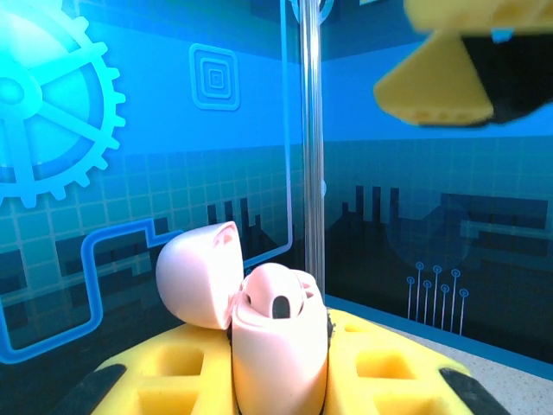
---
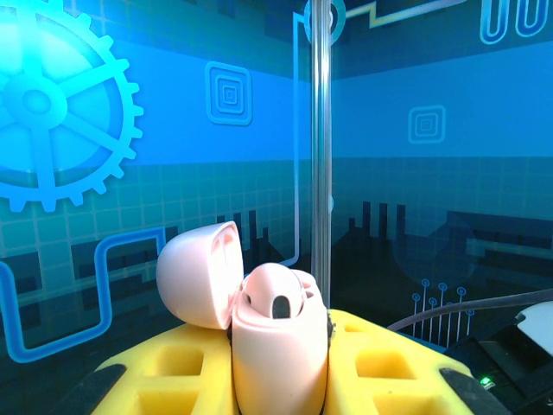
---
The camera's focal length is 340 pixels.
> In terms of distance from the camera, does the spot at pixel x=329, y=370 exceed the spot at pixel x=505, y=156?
no
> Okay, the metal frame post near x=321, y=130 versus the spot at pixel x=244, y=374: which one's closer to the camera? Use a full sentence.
Out of the metal frame post near x=321, y=130 and the spot at pixel x=244, y=374, closest to the camera is the spot at pixel x=244, y=374.
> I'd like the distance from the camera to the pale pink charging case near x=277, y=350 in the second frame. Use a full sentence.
Along the camera's viewing axis, the pale pink charging case near x=277, y=350 in the second frame is 66 millimetres out.
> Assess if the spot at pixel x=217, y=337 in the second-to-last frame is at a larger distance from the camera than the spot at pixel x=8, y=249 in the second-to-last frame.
no
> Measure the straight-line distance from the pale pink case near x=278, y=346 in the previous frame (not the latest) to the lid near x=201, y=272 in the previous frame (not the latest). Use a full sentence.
The straight-line distance between the pale pink case near x=278, y=346 in the previous frame (not the latest) and the lid near x=201, y=272 in the previous frame (not the latest) is 22 millimetres.
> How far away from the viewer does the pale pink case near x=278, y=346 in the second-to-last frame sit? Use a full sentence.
Looking through the camera, the pale pink case near x=278, y=346 in the second-to-last frame is about 66 millimetres away.
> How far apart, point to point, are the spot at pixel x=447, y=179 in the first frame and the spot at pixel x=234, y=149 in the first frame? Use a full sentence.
distance from the spot at pixel x=447, y=179 in the first frame to the spot at pixel x=234, y=149 in the first frame is roughly 435 millimetres
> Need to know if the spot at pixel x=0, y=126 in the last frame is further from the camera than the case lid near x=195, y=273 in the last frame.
yes
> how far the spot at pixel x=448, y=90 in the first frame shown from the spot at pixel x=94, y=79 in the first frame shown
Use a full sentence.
The straight-line distance between the spot at pixel x=448, y=90 in the first frame shown and the spot at pixel x=94, y=79 in the first frame shown is 483 millimetres.
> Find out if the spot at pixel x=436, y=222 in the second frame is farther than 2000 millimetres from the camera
no
